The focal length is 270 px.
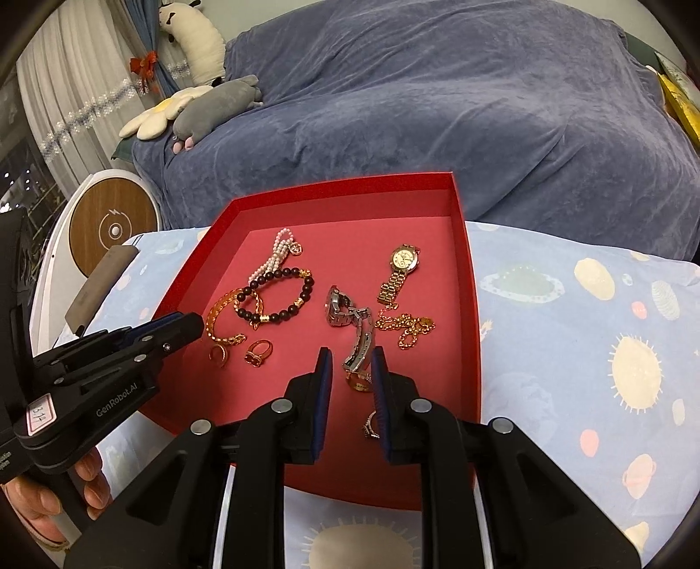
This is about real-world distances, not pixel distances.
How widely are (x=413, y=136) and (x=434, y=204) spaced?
413mm

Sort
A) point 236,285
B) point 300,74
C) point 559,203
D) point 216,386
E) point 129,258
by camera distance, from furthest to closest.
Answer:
point 300,74 → point 559,203 → point 129,258 → point 236,285 → point 216,386

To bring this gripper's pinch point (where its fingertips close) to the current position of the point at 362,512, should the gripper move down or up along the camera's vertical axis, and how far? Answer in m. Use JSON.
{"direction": "down", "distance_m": 0.091}

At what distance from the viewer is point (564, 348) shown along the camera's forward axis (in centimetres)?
13.9

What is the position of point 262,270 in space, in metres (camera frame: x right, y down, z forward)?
(-0.084, -0.013, 0.247)

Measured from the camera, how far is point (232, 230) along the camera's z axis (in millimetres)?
282

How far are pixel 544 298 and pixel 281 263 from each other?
23.6cm

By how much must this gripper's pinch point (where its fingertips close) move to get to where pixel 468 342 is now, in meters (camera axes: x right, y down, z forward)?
(0.064, -0.004, 0.008)

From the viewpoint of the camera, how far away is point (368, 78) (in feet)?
2.438

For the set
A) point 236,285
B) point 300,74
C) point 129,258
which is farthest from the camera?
point 300,74

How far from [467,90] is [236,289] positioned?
734 millimetres

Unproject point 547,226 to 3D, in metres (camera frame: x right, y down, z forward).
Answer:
(0.481, -0.142, 0.519)

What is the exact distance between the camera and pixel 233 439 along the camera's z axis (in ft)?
0.218

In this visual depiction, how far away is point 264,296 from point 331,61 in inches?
40.58

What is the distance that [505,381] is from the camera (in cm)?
13.9

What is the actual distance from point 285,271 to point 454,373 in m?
0.162

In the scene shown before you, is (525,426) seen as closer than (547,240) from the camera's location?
Yes

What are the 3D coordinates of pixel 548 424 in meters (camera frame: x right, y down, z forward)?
(0.119, 0.084, 0.112)

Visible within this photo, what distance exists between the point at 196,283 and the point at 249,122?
79.6 cm

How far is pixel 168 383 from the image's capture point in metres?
0.189

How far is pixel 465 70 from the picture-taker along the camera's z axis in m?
0.613

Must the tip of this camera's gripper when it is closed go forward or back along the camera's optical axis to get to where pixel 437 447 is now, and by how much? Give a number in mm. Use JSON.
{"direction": "back", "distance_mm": 72}

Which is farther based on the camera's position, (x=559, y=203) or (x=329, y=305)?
(x=559, y=203)

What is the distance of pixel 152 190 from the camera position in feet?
2.930

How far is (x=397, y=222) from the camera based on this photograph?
0.836 ft

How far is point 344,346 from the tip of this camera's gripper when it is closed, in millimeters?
56

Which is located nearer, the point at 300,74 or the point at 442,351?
the point at 442,351
